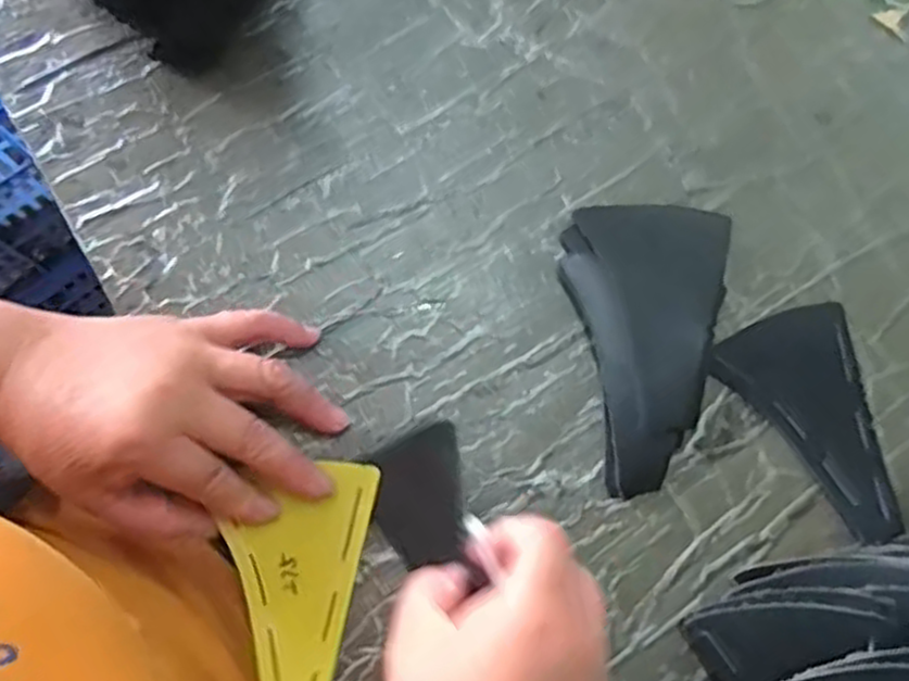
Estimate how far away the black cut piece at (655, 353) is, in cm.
41.8
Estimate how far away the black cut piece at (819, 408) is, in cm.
41.5
